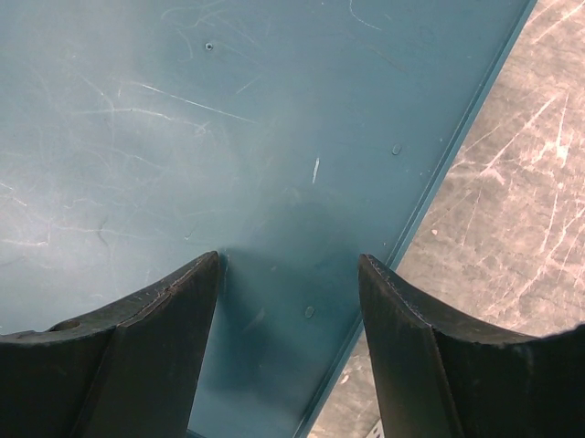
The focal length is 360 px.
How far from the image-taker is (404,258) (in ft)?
1.05

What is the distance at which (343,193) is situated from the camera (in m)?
0.16

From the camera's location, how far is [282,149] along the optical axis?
15.5 cm

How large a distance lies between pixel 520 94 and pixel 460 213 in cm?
12.4

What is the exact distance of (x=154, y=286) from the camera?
0.343 ft

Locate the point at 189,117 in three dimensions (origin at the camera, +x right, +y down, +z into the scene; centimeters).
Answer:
(-4.7, -4.3, 15.3)

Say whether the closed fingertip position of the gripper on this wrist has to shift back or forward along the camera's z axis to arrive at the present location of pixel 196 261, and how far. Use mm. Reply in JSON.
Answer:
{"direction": "back", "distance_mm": 19}

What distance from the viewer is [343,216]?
0.16m

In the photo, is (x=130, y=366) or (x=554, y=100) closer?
(x=130, y=366)

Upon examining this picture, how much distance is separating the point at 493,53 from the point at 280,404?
18.2 cm

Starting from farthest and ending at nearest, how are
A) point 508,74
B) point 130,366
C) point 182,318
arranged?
point 508,74
point 182,318
point 130,366

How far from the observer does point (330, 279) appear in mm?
157

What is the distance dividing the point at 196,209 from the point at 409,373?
109mm

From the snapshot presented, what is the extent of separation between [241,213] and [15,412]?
4.34 inches

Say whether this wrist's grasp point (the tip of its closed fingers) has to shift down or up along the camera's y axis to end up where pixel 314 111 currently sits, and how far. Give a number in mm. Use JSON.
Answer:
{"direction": "up", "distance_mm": 64}

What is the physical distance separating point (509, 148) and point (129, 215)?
1.057ft

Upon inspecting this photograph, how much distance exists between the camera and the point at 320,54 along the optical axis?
0.15 m

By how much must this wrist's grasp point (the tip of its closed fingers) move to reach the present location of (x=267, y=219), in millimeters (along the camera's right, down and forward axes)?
(-9, -17, 6)

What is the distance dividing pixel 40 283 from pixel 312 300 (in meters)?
0.12

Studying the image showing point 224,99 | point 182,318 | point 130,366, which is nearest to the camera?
point 130,366

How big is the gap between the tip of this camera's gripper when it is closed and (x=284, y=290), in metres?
0.01

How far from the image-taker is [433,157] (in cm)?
15.8

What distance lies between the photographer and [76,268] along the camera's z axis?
151 mm

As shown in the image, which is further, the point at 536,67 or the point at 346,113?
the point at 536,67

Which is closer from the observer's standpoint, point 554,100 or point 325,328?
point 325,328

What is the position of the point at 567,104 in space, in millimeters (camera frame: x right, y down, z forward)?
(248, -104, 329)

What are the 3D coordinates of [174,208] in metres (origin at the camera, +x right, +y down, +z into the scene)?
(-0.054, -0.004, 0.153)
